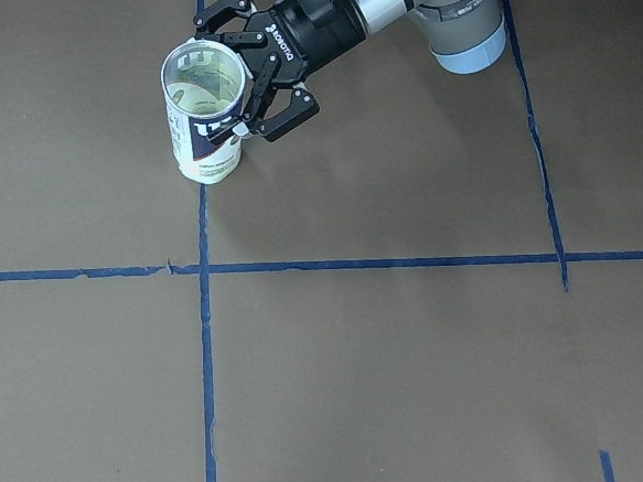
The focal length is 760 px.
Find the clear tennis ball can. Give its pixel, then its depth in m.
(201, 76), 0.752 m
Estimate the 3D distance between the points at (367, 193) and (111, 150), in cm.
30.1
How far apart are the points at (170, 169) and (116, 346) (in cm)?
20.9
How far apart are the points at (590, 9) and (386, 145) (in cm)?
35.2
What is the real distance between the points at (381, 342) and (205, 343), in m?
0.186
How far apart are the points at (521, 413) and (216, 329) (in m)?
0.326
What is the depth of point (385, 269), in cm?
84.3
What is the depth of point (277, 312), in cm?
81.6
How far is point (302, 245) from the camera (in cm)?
85.0
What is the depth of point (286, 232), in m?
0.855
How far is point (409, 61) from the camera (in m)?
0.960
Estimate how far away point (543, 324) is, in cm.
82.6
